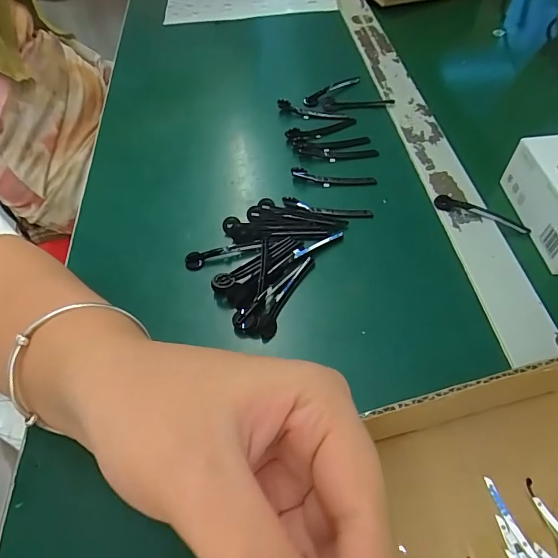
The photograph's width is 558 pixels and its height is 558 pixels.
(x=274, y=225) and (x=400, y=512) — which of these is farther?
(x=274, y=225)

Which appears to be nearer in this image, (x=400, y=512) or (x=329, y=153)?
(x=400, y=512)

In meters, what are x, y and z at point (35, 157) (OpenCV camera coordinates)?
(-0.384, -0.191, 0.639)

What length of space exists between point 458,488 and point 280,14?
577 millimetres

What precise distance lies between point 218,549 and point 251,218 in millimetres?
259

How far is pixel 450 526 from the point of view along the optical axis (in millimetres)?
200

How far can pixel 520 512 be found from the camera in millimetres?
201

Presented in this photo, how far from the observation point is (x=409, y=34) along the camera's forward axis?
578 mm

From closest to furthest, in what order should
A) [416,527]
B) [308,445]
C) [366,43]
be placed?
[308,445] < [416,527] < [366,43]

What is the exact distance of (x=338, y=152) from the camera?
14.72 inches

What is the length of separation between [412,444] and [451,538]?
0.045 meters

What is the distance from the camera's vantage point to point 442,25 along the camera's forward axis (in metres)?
0.581

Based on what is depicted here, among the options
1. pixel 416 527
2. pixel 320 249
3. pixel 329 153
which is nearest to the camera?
pixel 416 527

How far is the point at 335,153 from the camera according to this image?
0.373 metres

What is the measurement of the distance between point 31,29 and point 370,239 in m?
0.681

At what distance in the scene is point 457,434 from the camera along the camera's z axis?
22.3 centimetres

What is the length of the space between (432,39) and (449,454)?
1.943 ft

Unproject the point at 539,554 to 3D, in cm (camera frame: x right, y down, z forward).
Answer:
(12.1, 12.8, 18.7)

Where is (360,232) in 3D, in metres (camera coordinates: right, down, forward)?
(0.065, -0.037, 0.323)

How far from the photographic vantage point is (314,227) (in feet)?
1.053

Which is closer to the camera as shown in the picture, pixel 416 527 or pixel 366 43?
pixel 416 527

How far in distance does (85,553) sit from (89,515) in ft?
0.065

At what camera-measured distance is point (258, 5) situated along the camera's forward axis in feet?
1.825
